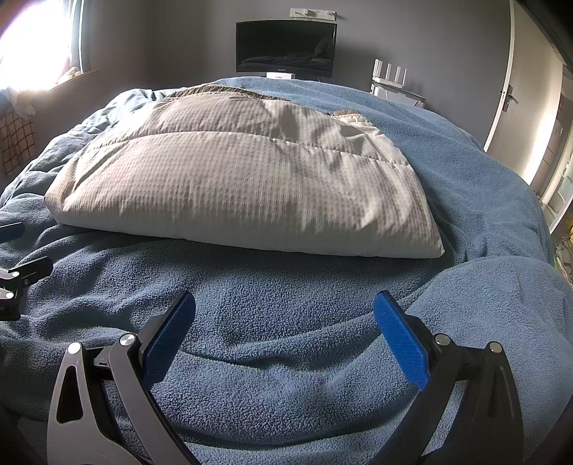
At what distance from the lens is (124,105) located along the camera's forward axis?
1.740 ft

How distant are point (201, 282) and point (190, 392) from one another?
10.2cm

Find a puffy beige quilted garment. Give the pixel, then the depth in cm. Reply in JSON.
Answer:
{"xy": [244, 186], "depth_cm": 18.9}

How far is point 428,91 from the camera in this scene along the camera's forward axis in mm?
1139

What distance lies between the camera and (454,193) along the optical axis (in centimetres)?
29.4

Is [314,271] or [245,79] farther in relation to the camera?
[245,79]

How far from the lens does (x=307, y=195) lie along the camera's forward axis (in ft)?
0.645

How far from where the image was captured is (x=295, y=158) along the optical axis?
0.712 ft

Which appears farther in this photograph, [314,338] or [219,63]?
[219,63]

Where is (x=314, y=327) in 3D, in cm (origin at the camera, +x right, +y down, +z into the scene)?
(2.4, 7.8, 17.2)

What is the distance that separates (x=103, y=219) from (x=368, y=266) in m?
0.295

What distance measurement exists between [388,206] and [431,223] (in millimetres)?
60

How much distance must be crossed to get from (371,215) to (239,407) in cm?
19.3

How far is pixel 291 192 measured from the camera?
0.635ft

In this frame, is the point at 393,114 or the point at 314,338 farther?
the point at 393,114

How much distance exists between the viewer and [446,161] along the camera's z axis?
0.327 meters

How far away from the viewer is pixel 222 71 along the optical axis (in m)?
1.404

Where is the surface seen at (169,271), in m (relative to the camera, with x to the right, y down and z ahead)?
(-0.114, 0.037, 0.193)

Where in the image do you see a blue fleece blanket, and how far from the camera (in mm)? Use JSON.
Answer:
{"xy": [287, 358], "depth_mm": 149}
